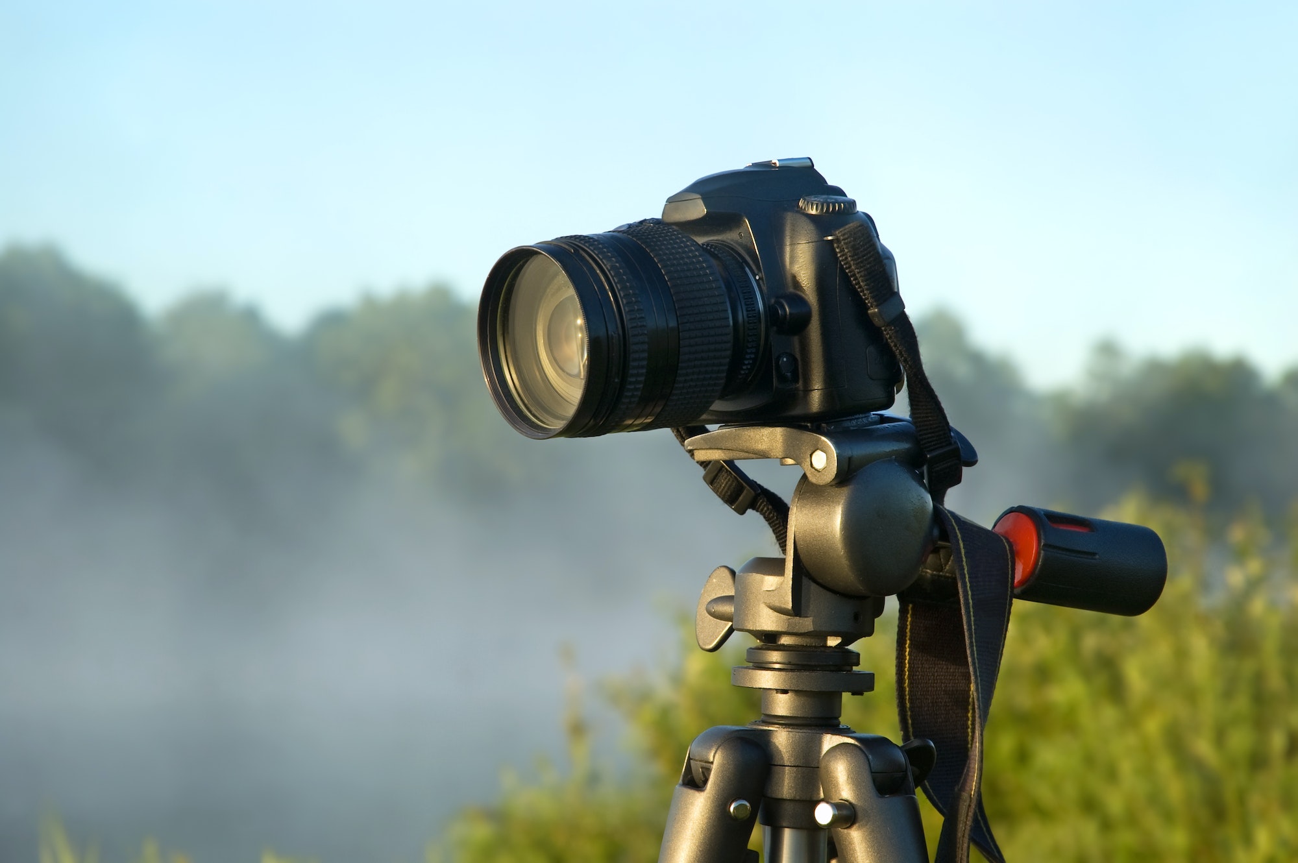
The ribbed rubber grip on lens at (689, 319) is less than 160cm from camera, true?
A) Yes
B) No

A) Yes

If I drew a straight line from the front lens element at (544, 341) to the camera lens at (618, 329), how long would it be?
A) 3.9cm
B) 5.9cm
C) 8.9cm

B) 5.9cm

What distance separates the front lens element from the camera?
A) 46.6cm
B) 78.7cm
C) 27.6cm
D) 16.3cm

B) 78.7cm

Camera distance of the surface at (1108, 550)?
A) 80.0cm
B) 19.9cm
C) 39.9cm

A) 80.0cm

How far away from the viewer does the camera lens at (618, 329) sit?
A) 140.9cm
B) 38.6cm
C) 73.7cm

C) 73.7cm

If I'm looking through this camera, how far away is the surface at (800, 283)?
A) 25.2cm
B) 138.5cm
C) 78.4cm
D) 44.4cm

C) 78.4cm

